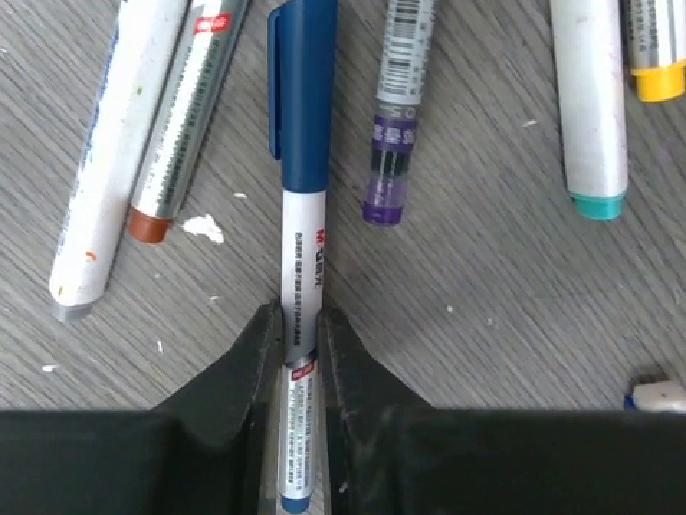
3D dist the white pen located at 301,259 to the point at 311,181: 1.9 cm
the point at 322,146 camera depth: 12.3 cm
Euclidean distance the point at 176,387 to the point at 322,146: 8.3 cm
